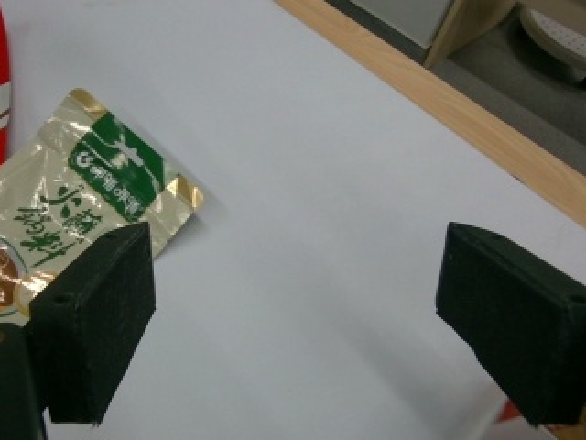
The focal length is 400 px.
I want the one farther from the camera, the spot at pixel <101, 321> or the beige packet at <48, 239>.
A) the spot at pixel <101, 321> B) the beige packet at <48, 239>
B

